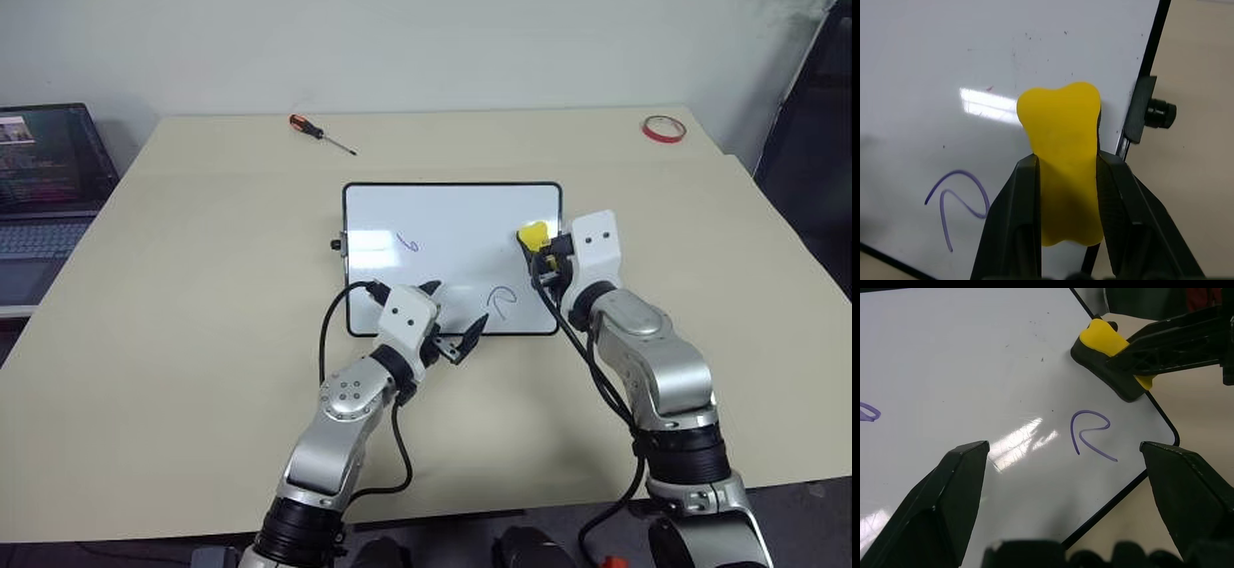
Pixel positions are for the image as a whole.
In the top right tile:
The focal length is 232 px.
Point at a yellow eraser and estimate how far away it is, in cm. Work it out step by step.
Location: (1061, 134)
Endpoints: (1058, 88), (1061, 240)
Span in the image = √((1061 - 1058)² + (240 - 88)²) = 152 px
Real span ≈ 6.4 cm
Distance = focal length × real span / span in the image = 232 × 6.4 / 152 = 9.8 cm
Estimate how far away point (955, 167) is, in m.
0.13
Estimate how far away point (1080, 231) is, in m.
0.10
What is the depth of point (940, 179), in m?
0.13
